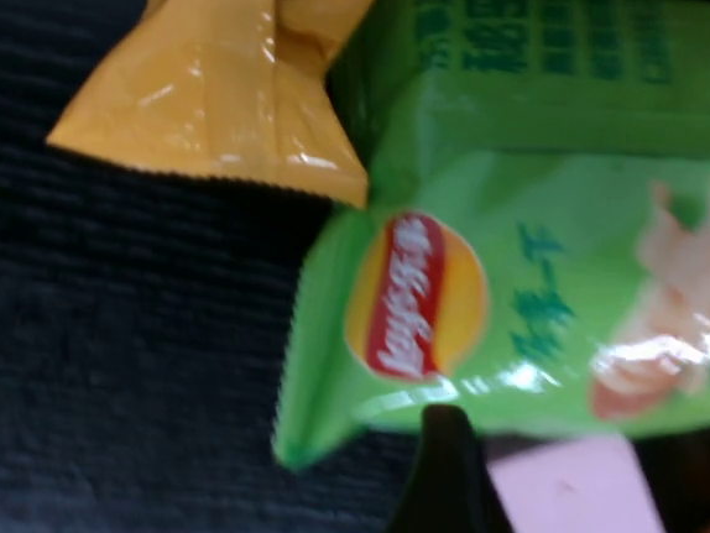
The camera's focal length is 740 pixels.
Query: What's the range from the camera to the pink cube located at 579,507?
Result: 233 mm
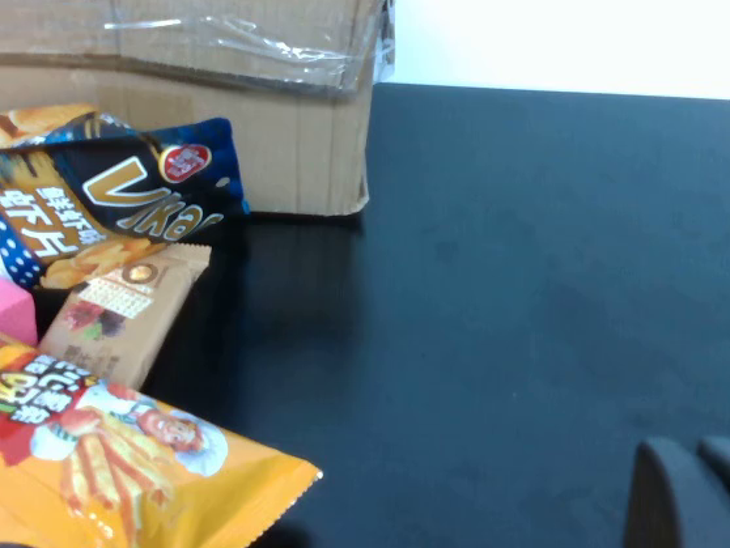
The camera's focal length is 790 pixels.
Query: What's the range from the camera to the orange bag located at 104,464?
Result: 279 mm
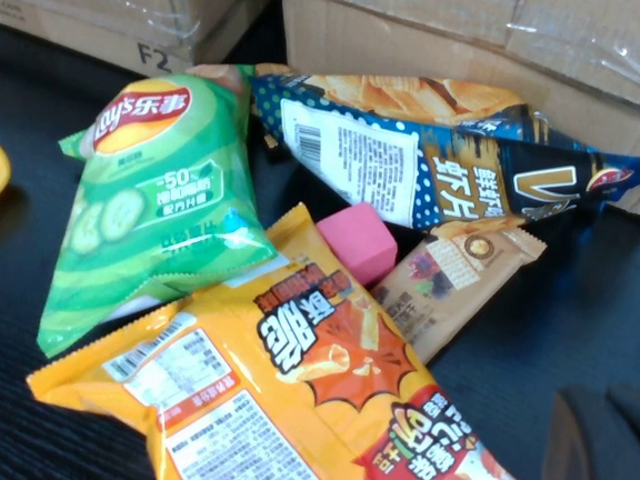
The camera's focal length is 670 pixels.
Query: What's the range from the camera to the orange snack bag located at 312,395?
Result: 311 mm
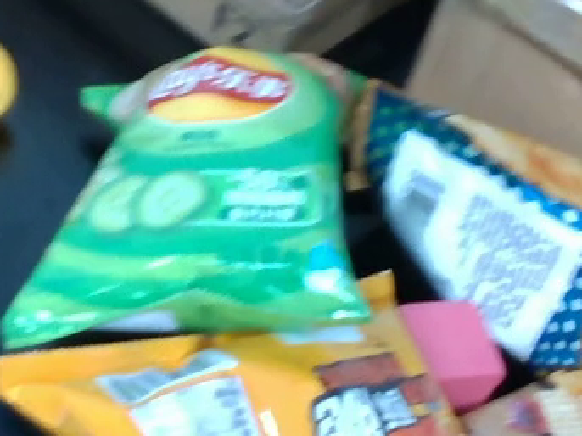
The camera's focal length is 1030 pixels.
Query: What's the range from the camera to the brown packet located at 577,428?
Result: 446 mm
